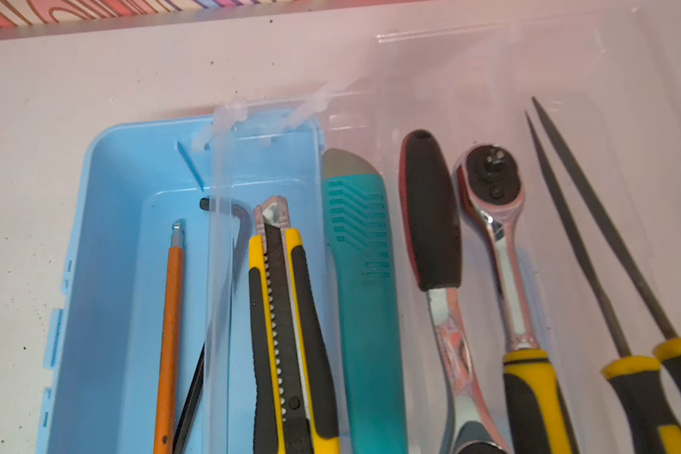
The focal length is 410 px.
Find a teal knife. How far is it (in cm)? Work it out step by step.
Pixel: (364, 314)
Endpoints: (339, 321), (398, 314)
Apparent size = sqrt((398 - 339)^2 + (321 - 314)^2) = 59 px
Actual size ≈ 2.8 cm
Depth = focal length * actual size / apparent size = 410 * 2.8 / 59 = 19.5 cm
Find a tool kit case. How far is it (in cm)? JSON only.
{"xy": [106, 281], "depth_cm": 27.6}
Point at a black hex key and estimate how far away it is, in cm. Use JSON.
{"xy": [191, 406], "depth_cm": 27.2}
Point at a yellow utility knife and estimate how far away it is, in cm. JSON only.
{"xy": [294, 384], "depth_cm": 18.7}
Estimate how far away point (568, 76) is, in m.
0.326
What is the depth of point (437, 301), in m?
0.162
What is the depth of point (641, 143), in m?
0.299
